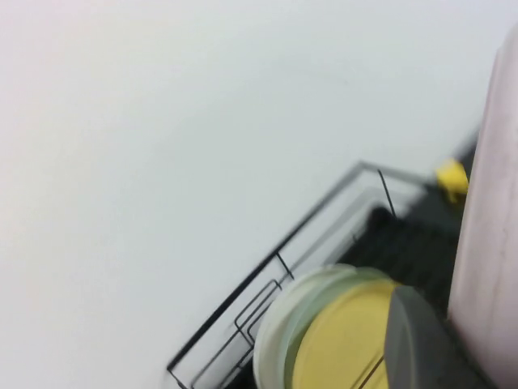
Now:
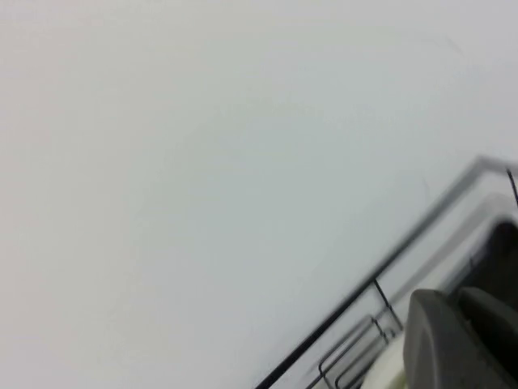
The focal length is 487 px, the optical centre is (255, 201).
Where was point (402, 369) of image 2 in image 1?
[289, 312]
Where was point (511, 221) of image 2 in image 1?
[383, 206]
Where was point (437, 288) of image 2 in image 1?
[327, 258]
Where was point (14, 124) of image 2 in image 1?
out of view
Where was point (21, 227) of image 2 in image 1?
out of view
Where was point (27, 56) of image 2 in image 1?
out of view
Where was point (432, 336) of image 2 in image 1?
on the gripper
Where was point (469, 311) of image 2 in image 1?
on the gripper
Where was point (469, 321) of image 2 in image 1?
on the gripper
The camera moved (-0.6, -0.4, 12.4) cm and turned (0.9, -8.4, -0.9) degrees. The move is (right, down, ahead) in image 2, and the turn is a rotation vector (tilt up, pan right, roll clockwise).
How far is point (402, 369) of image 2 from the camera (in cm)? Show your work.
Same point in image 1: (289, 312)
Lens distortion: small
Corrected for the turn = (289, 312) rotated by (-0.9, 8.4, 0.9) degrees = (360, 324)
Disparity in y = 324 - 369 = -45 px
Pixels from centre = 324 - 201 = 123 px
Depth = (focal length * move down - pixels from centre * move ahead) / disparity = (487 * (-0.4) - 123 * 12.4) / (-45) = (-194.8 - 1525.2) / (-45) = -1720 / (-45) = 38.2 cm
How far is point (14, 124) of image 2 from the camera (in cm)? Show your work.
Same point in image 1: out of view, so can't triangulate
Depth ≈ 35.6 cm
